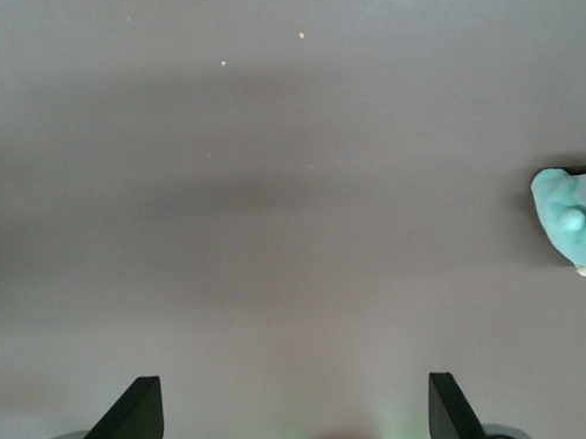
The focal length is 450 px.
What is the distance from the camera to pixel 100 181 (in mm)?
520

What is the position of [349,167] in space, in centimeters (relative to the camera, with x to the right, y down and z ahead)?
(6.1, -5.6, 48.8)

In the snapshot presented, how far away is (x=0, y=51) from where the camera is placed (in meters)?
0.47

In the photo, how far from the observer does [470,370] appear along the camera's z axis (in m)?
0.59

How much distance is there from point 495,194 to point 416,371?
26.4 centimetres

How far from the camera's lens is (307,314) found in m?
0.57

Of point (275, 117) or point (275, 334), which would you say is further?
point (275, 334)

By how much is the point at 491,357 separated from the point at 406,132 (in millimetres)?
328

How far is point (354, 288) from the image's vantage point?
550mm

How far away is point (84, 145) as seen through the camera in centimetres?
50.4

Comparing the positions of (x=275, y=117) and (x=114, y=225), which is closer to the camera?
(x=275, y=117)

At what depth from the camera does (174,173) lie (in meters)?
0.51

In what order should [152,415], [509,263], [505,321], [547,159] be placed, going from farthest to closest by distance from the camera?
1. [505,321]
2. [509,263]
3. [547,159]
4. [152,415]

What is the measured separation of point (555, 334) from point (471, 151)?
0.28 metres

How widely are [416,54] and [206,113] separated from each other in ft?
0.73

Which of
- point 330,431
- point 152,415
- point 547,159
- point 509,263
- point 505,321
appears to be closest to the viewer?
point 152,415

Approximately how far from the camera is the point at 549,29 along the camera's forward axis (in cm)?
41.5

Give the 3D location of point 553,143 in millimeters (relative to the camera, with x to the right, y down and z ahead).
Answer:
(276, -81, 458)

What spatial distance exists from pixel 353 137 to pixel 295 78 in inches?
3.33

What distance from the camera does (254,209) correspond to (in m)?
0.52

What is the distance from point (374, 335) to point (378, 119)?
277 millimetres

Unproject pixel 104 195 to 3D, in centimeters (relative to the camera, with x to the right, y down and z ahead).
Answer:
(-21.2, -2.7, 52.6)

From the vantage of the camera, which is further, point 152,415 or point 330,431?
point 330,431
